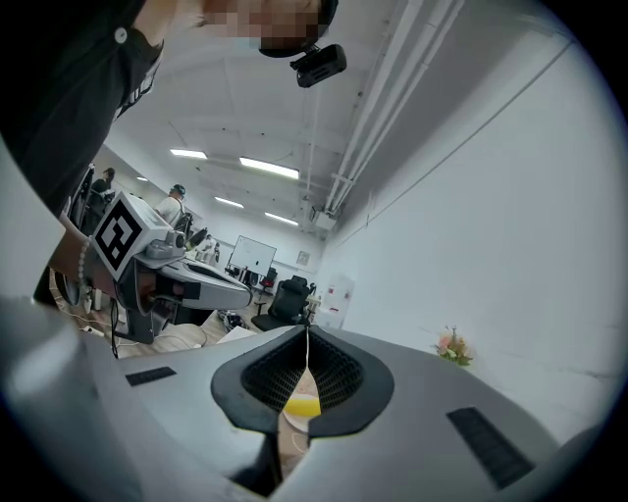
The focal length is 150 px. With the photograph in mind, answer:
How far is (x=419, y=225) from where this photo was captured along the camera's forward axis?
0.93 metres

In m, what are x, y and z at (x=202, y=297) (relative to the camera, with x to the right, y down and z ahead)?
(-0.106, 0.047, 0.119)

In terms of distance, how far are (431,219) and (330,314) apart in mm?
1533

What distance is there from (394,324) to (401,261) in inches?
18.37

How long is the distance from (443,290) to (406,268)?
0.39 m

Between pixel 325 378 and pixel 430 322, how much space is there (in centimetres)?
80.8

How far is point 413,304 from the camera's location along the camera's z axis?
753 mm

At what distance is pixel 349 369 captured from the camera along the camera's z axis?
6.3 cm

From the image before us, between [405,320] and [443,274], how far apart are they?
0.35 m

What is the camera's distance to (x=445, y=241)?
2.130 ft

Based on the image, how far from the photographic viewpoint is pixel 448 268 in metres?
0.58

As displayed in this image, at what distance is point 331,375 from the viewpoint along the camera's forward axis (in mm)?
75

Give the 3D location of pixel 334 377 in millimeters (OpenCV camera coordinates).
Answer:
(13, 78, 72)

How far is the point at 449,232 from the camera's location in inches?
24.91

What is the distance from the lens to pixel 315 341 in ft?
0.31

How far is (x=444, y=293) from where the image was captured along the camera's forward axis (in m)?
0.56

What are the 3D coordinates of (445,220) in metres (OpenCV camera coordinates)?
(0.781, -0.169, 0.683)
